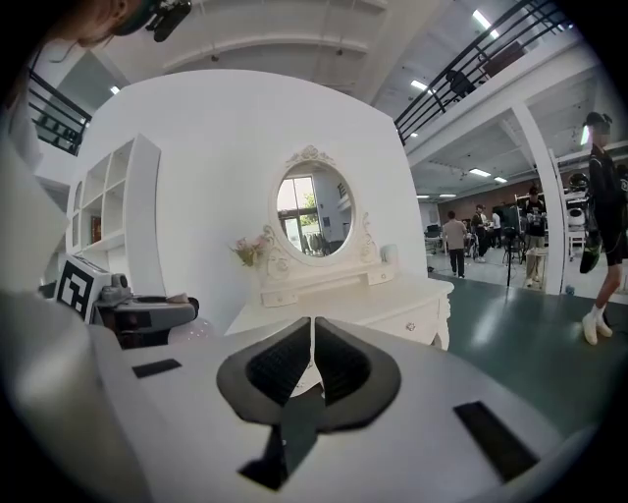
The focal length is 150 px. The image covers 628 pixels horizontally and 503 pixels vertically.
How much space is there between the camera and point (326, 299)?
68.1 centimetres

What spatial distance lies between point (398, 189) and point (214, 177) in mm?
1210

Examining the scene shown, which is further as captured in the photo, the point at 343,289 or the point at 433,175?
the point at 433,175

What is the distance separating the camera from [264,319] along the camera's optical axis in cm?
55.8

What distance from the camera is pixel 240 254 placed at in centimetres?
69.5

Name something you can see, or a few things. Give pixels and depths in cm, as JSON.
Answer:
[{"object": "table", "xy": [373, 299], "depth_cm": 59.3}]

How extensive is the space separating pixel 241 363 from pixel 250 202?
2.719ft

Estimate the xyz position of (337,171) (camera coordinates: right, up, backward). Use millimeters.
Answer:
(134, 463, -828)

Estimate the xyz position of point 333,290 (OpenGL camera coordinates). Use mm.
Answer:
(100, -227, -782)

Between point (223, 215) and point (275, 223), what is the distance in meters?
0.296

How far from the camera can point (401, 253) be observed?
0.936 m

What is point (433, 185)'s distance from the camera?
12.954 feet

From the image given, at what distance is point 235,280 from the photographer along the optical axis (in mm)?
739

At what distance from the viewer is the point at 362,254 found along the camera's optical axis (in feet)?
2.828

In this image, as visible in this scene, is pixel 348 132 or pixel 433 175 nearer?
pixel 348 132

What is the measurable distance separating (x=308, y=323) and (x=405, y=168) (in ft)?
4.326

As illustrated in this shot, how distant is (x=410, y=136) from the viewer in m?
2.453

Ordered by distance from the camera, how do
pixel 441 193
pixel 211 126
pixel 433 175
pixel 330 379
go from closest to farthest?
pixel 330 379, pixel 211 126, pixel 433 175, pixel 441 193
